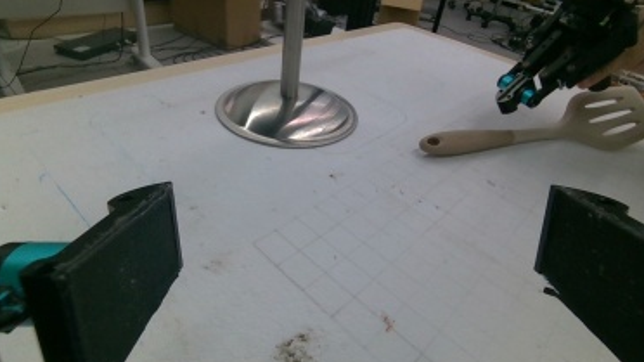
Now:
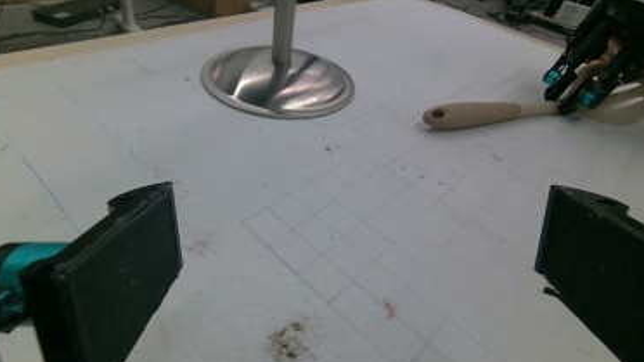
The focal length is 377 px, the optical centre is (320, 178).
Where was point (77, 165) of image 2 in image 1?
[105, 192]
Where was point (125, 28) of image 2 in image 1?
[141, 60]
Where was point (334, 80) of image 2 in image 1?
[338, 111]
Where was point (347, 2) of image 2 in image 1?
[352, 36]
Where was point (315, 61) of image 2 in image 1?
[321, 94]
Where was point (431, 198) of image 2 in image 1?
[428, 221]
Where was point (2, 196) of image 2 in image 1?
[41, 220]
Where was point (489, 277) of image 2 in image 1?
[480, 294]
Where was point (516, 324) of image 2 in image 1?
[506, 337]
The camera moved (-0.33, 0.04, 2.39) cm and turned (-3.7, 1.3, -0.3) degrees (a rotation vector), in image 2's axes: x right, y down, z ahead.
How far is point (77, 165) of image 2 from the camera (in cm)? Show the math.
Same point in image 1: (105, 192)
Lens distortion: small
With the camera's turn undone = (105, 192) rotated by (3.7, -1.3, 0.3) degrees = (94, 167)
Shift in x = 94 - 77 = 17 px
Pixels from centre = 94 - 320 = -226 px
Depth = (focal length * move right - pixels from centre * move ahead) / shift = (377 * (-0.33) - (-226) * 2.39) / 17 = (-124.41 - (-540.14)) / 17 = 415.73 / 17 = 24.5 cm
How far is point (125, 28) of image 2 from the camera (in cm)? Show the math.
Same point in image 1: (141, 60)
Lens distortion: small
With the camera's turn undone = (141, 60) rotated by (3.7, -1.3, 0.3) degrees = (127, 30)
Shift in x = 127 - 125 = 2 px, too small to triangulate
Estimated depth ~ 173.7 cm
